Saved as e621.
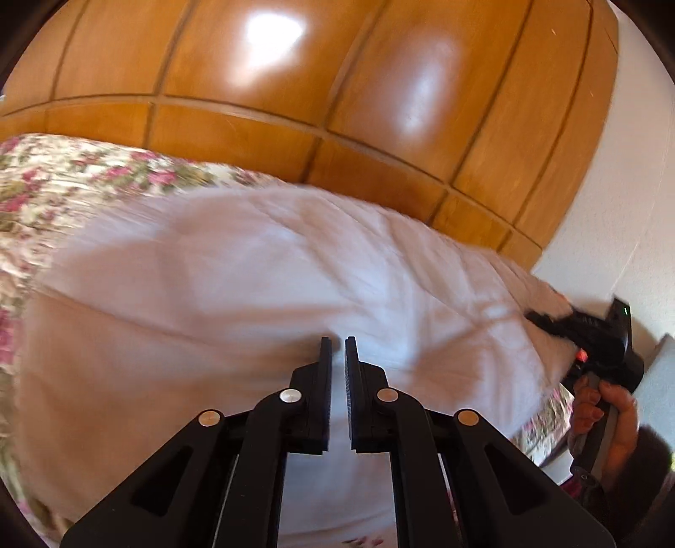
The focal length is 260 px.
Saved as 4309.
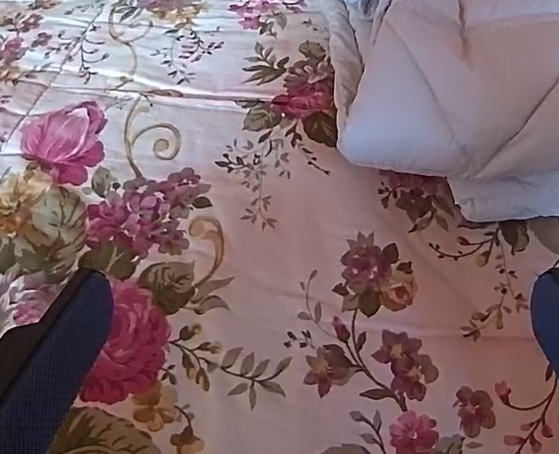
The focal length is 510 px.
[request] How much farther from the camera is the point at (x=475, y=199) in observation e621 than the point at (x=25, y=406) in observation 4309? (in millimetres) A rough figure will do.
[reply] 635
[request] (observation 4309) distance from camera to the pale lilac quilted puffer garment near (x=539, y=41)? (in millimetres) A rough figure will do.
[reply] 194
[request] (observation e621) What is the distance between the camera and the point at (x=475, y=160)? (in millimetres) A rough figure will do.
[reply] 626
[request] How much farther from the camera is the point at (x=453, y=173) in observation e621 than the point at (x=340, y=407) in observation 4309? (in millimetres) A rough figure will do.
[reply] 452
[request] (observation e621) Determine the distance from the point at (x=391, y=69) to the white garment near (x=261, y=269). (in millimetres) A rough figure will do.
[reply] 570
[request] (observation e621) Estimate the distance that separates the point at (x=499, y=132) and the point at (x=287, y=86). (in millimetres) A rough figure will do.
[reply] 605
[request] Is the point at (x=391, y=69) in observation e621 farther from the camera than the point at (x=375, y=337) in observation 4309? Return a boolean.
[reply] true
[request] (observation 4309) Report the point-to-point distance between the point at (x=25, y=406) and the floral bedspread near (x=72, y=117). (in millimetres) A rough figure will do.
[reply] 259
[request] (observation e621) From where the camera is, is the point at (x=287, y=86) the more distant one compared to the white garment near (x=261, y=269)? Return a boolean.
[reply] true
